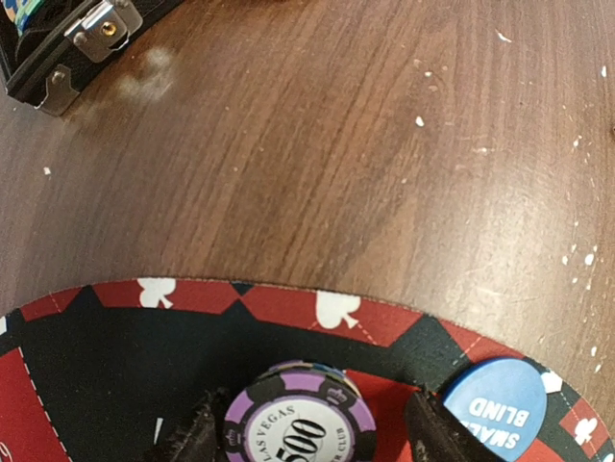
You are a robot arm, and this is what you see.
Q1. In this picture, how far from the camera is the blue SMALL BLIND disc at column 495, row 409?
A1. 0.091 metres or so.

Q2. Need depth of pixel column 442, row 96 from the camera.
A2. 0.105 metres, roughly.

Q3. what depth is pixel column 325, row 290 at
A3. 0.100 metres.

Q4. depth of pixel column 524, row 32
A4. 0.108 metres.

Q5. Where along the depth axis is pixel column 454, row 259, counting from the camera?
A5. Approximately 0.101 metres.

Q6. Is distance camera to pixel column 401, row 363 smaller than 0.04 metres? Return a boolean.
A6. False

